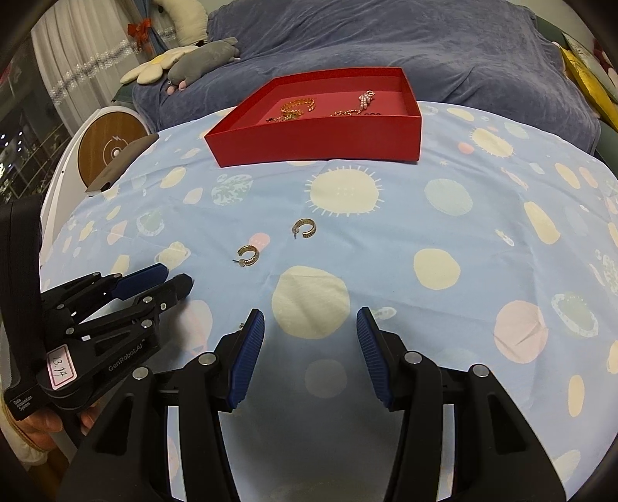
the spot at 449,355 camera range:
0.111 meters
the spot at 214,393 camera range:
0.064 meters
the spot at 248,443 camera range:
0.102 meters
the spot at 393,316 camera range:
0.134 meters
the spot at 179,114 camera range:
0.881 meters
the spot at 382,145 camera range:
0.204 meters
